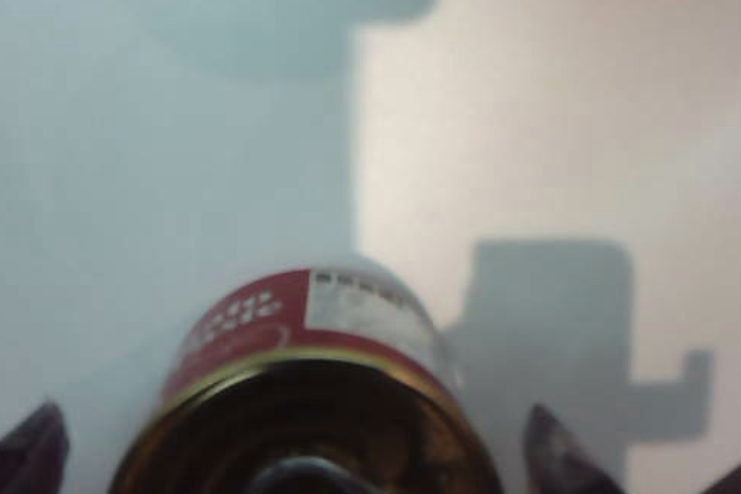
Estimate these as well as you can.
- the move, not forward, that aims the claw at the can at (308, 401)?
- 0.3 cm right, then 0.8 cm up
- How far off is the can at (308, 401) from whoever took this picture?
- About 8.9 cm
